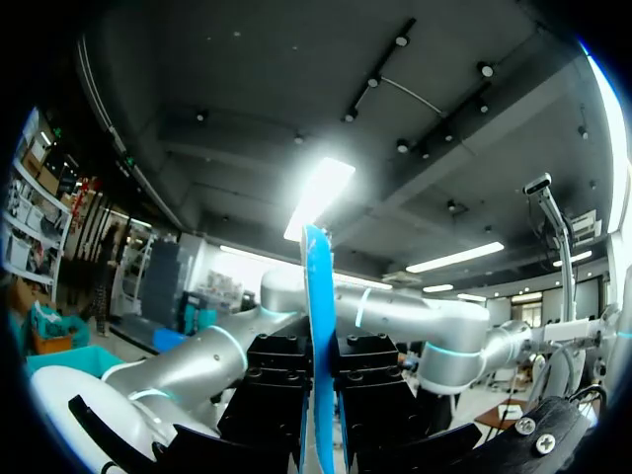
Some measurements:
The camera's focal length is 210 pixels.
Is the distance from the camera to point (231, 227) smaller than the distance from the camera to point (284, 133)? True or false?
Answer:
False.
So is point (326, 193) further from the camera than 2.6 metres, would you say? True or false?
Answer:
False.
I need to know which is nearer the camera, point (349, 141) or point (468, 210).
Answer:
Point (349, 141).
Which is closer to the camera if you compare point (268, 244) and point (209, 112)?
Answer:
Point (209, 112).
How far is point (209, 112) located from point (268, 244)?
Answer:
Roughly 3.22 metres.
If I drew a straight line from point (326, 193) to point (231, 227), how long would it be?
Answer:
Roughly 3.36 metres.
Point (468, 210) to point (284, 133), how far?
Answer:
Roughly 2.66 metres.
